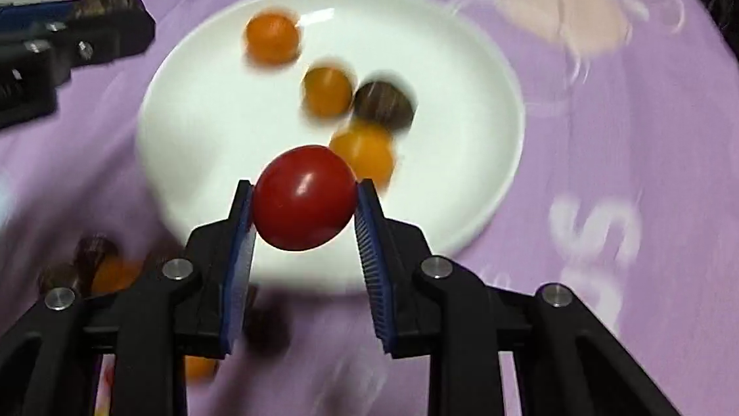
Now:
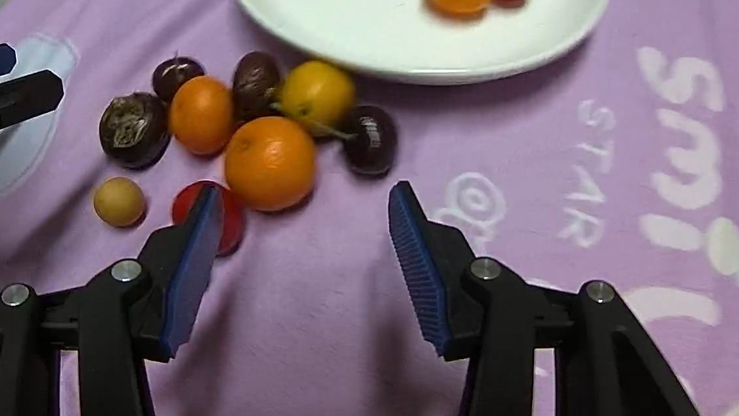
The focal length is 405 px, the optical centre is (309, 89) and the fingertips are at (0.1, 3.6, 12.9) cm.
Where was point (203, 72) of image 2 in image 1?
[119, 251]
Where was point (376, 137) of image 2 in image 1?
[278, 333]
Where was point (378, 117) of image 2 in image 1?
[277, 318]
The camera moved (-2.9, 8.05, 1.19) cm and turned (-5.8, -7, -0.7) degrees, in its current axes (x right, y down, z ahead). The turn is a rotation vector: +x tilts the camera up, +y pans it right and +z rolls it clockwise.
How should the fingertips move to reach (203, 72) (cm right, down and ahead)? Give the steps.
Same point in image 1: (119, 251)
Lens distortion: too large to triangulate
Depth ≈ 22.2 cm
Right of the camera = (x − centre x) × depth / focal length = (203 − 309) × 22.2 / 405 = -5.8 cm
Down from the camera = (y − centre y) × depth / focal length = (72 − 89) × 22.2 / 405 = -0.9 cm
Offset = (right, down, depth) − fingertips = (-5.8, -0.9, 22.2) − (0.1, 3.6, 12.9) = (-5.9, -4.5, 9.3) cm
Between the fingers? no
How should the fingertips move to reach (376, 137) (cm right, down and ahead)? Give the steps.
Same point in image 1: (278, 333)
Lens distortion: too large to triangulate
Depth ≈ 16.8 cm
Right of the camera = (x − centre x) × depth / focal length = (376 − 309) × 16.8 / 405 = 2.8 cm
Down from the camera = (y − centre y) × depth / focal length = (137 − 89) × 16.8 / 405 = 2.0 cm
Offset = (right, down, depth) − fingertips = (2.8, 2.0, 16.8) − (0.1, 3.6, 12.9) = (2.7, -1.6, 3.9) cm
Between the fingers? no
